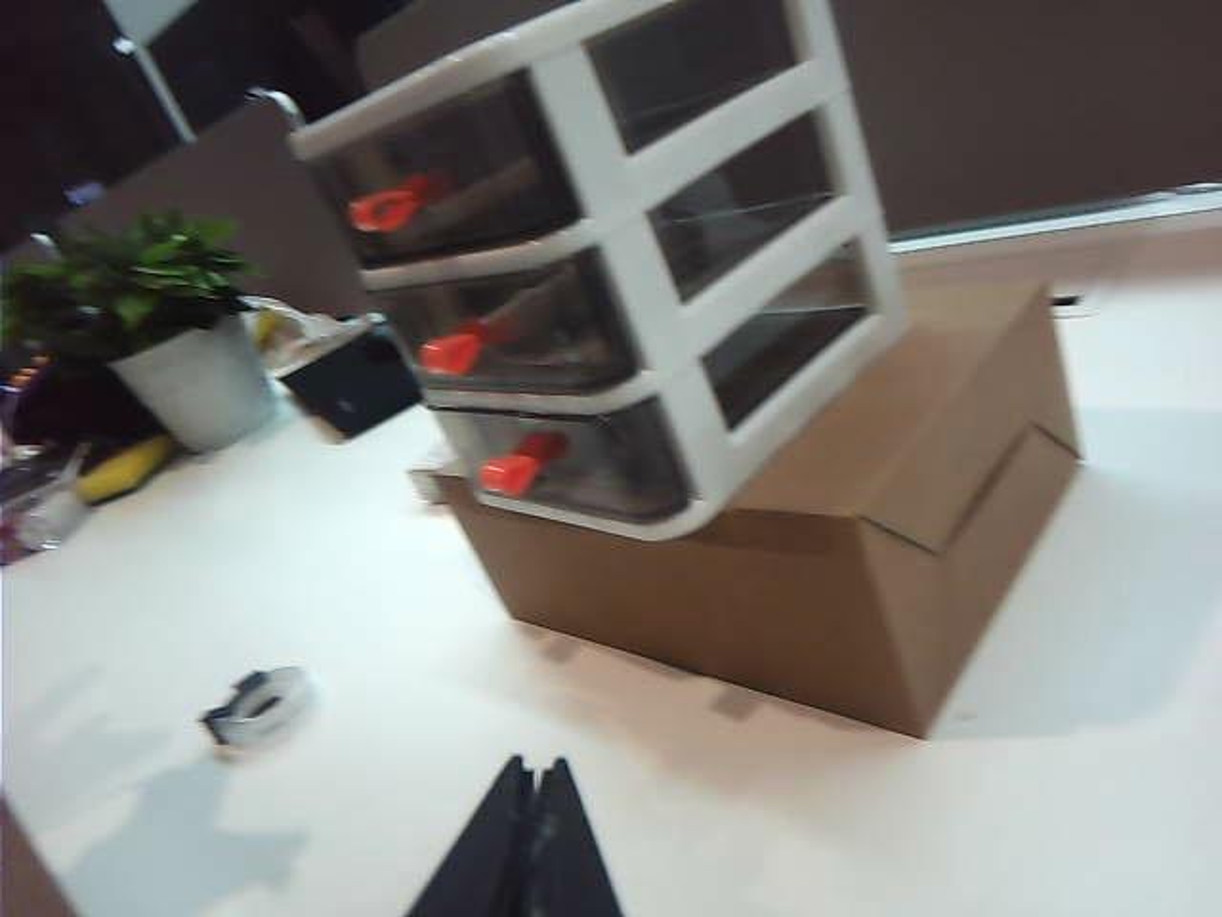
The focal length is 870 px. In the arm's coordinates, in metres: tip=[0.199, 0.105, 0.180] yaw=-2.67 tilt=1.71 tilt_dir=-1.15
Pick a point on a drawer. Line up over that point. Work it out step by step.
Drawer: pixel (608, 467)
Spot straight below the gripper: below the image
Gap right in the image: about -0.014 m
Gap up in the image: about 0.197 m
Image right, in the arm's axes = (cos(yaw), sin(yaw)) = (cos(-2.67), sin(-2.67)) = (-0.891, -0.454)
Image up, in the arm's axes = (-sin(yaw), cos(yaw)) = (0.454, -0.891)
Move = gap right * image right + gap up * image up = -0.014 * (-0.891, -0.454) + 0.197 * (0.454, -0.891) = (0.102, -0.169) m
Goal = tip + move = (0.199, 0.105) + (0.102, -0.169) = (0.301, -0.064) m
Length of the move = sqrt(0.102^2 + (-0.169)^2) = 0.197 m
Lined up to begin with (within 0.02 m)? 0.197 >= 0.02, so no
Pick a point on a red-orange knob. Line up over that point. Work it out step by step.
Red-orange knob: pixel (451, 354)
Spot straight below the gripper: below the image
Gap right in the image: about -0.054 m
Gap up in the image: about 0.215 m
Image right, in the arm's axes = (cos(yaw), sin(yaw)) = (cos(-2.67), sin(-2.67)) = (-0.891, -0.454)
Image up, in the arm's axes = (-sin(yaw), cos(yaw)) = (0.454, -0.891)
Move = gap right * image right + gap up * image up = -0.054 * (-0.891, -0.454) + 0.215 * (0.454, -0.891) = (0.146, -0.167) m
Goal = tip + move = (0.199, 0.105) + (0.146, -0.167) = (0.345, -0.062) m
Length of the move = sqrt(0.146^2 + (-0.167)^2) = 0.222 m
Lined up to begin with (within 0.02 m)? 0.222 >= 0.02, so no
